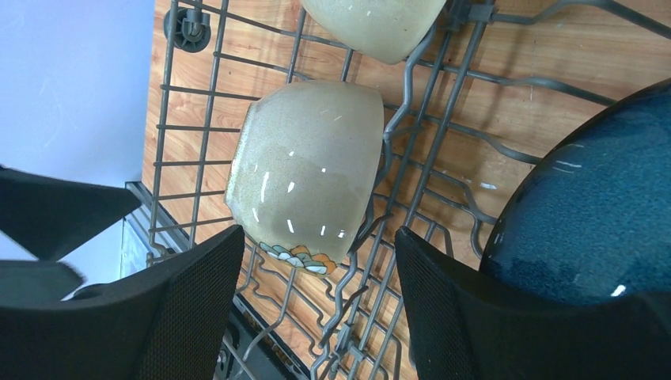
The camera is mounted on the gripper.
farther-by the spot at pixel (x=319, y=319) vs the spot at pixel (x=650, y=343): 24 cm.
